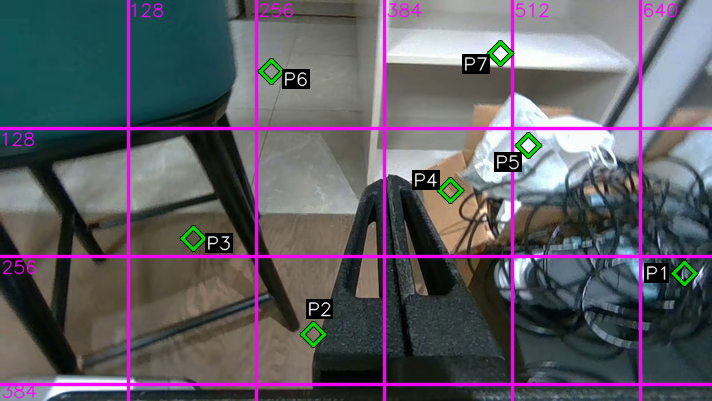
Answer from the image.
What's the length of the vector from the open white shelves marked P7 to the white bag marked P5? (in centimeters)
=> 24.1 cm
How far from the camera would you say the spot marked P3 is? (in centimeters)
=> 96.6 cm
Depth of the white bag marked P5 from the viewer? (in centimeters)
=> 74.3 cm
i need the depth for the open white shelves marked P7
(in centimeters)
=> 82.2 cm
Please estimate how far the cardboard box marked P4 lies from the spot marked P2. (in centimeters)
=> 46.7 cm
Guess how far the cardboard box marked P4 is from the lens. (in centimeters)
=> 88.1 cm
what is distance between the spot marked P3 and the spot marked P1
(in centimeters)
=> 103.0 cm
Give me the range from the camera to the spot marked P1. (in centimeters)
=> 53.4 cm
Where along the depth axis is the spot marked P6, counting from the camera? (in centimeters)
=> 171.2 cm
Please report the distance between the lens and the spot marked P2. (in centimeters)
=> 79.4 cm
